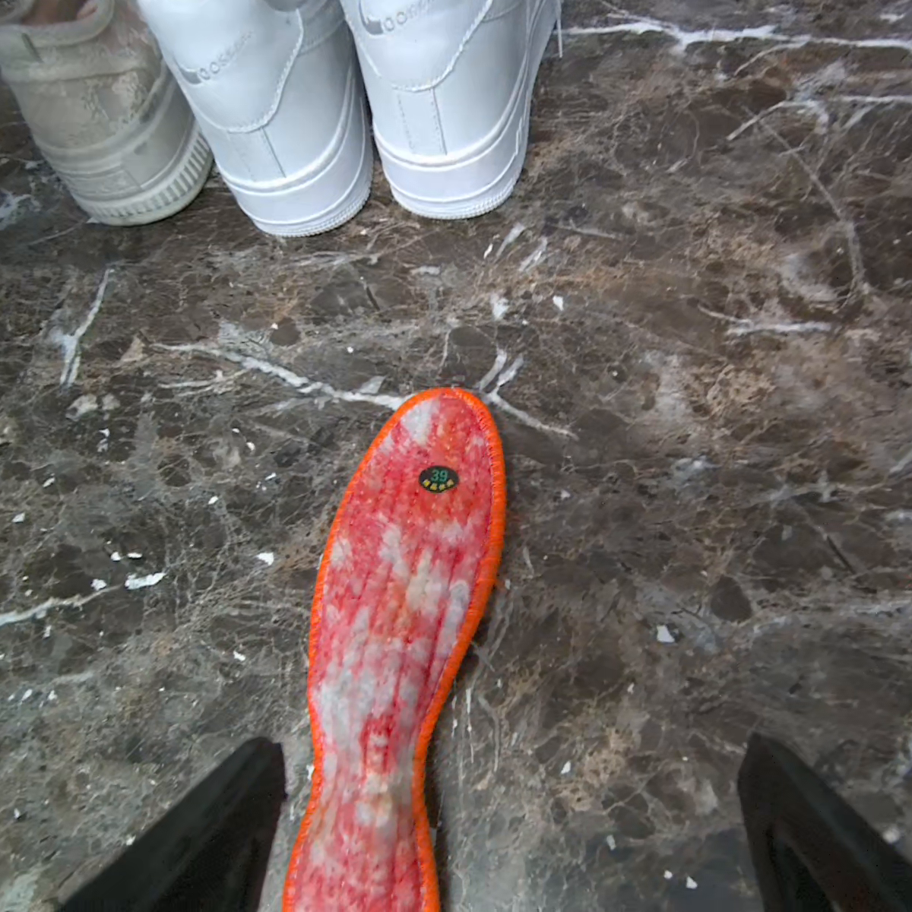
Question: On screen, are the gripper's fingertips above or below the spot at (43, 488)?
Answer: below

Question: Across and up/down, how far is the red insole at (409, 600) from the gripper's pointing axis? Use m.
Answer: left: 0.041 m; down: 0.047 m

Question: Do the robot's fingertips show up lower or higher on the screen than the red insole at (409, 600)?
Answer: lower

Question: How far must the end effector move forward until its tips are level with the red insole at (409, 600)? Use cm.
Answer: 9.8 cm

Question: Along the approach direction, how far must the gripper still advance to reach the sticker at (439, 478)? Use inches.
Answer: 5.5 in

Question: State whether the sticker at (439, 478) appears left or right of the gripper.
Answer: left

